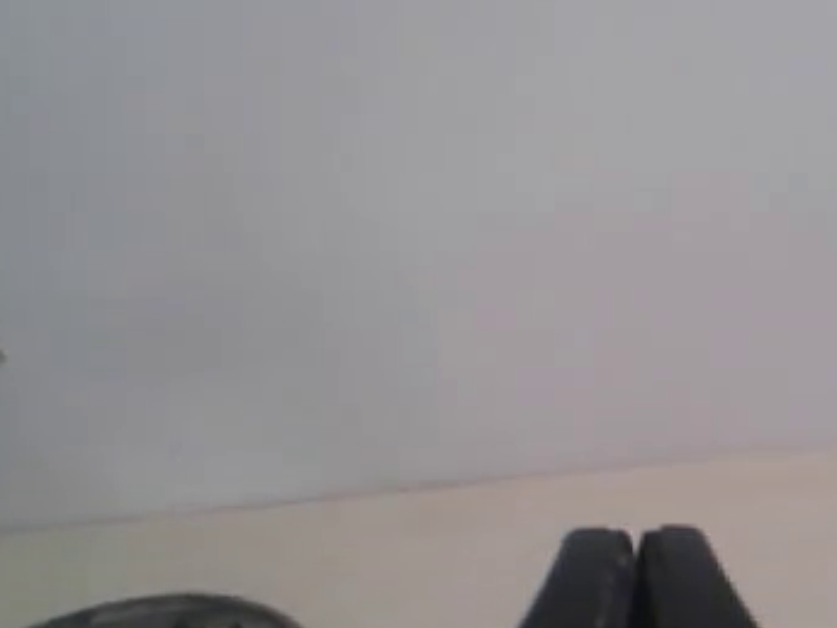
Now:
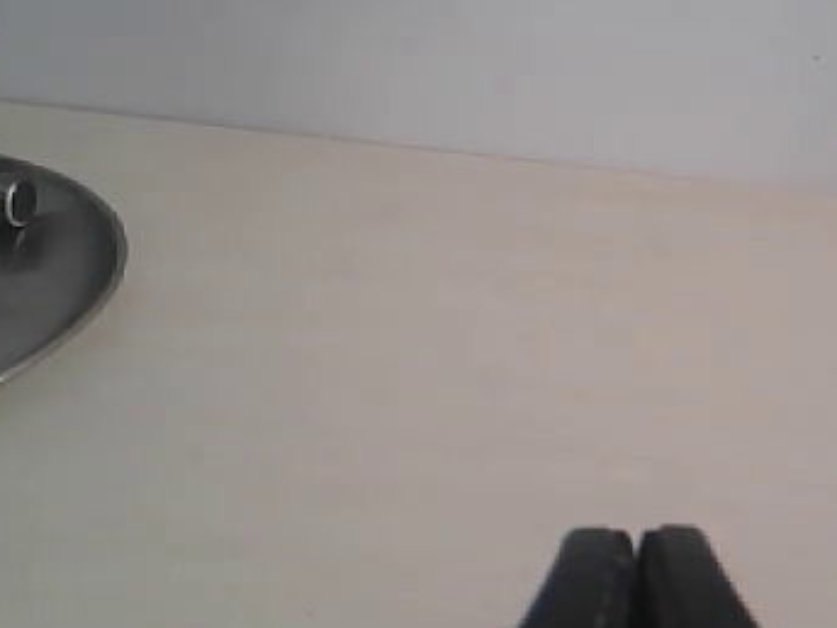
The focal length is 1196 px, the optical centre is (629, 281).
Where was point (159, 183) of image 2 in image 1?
[348, 580]
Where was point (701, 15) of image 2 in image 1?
[805, 303]
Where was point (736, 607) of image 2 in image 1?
on the gripper
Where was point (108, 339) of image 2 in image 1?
out of view
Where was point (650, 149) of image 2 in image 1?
[788, 428]
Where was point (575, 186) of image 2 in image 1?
[724, 485]
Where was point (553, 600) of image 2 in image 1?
on the gripper
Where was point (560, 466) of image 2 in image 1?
out of view
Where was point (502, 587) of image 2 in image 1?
out of view
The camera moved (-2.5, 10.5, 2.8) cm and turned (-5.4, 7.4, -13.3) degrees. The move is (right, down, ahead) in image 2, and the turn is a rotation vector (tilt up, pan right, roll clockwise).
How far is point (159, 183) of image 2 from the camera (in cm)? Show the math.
Match in image 1: (348, 580)
Lens distortion: small
Without the rotation = (348, 580) rotated by (5.4, -7.4, 13.3) degrees = (135, 382)
Parallax in y = 382 − 183 = 199 px
Pixels from centre = 382 − 281 = 101 px
Depth = (focal length × move down − pixels from centre × move ahead) / parallax = (1196 × 10.5 − 101 × 2.8) / 199 = (12558 − 282.8) / 199 = 12275.2 / 199 = 61.7 cm
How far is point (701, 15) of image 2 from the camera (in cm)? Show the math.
Match in image 1: (805, 303)
Lens distortion: small
Without the rotation = (805, 303) rotated by (5.4, -7.4, 13.3) degrees = (654, 213)
Parallax in y = 213 − 15 = 198 px
Pixels from centre = 213 − 281 = -68 px
Depth = (focal length × move down − pixels from centre × move ahead) / parallax = (1196 × 10.5 − (-68) × 2.8) / 198 = (12558 − (-190.4)) / 198 = 12748.4 / 198 = 64.4 cm
